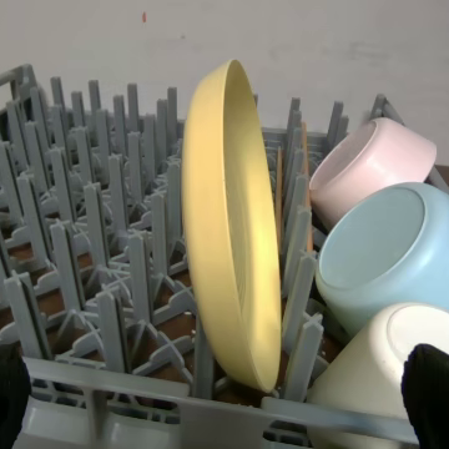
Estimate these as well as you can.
From the fingertips, the distance to the dish rack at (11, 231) comes to 358 mm.
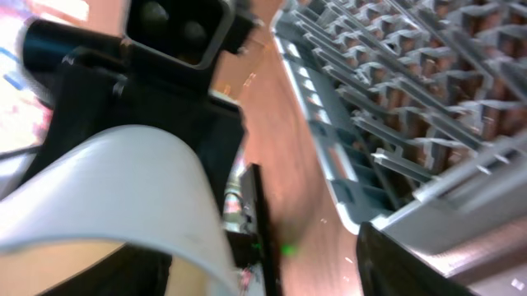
From the fingertips, the distance to the dish rack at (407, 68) comes to 325 mm.
